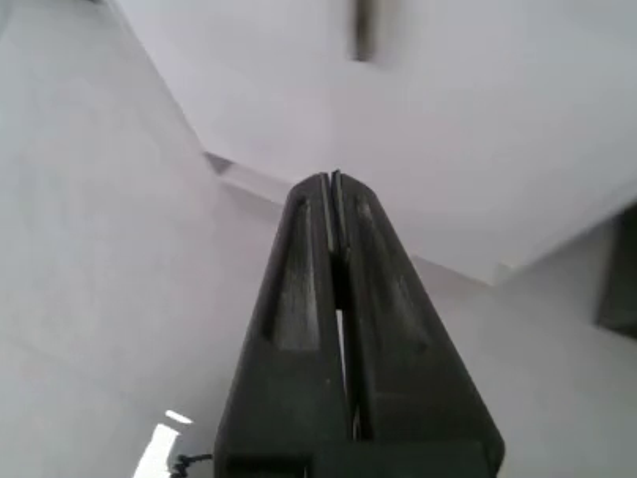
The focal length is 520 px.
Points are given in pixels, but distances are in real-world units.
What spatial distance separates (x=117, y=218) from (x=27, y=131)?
29.4cm

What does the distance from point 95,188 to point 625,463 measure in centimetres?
99.3

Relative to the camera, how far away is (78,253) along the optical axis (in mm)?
935

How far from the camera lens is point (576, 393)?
81.2cm

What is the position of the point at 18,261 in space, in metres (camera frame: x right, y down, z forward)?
(-0.570, 0.042, 0.946)

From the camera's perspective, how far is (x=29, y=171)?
99.2cm

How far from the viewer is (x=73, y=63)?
1.029 meters

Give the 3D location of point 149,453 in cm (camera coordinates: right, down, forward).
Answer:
(-28.6, 35.9, 86.1)

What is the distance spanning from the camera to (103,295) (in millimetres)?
914

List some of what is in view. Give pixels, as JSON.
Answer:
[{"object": "door panel", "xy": [549, 111]}, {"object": "handle", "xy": [369, 0]}]

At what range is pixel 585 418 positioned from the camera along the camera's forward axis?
2.629 ft

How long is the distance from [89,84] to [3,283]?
16.78 inches

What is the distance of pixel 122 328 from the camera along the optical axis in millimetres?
905

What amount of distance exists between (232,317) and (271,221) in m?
0.182

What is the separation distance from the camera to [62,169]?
98.7 centimetres
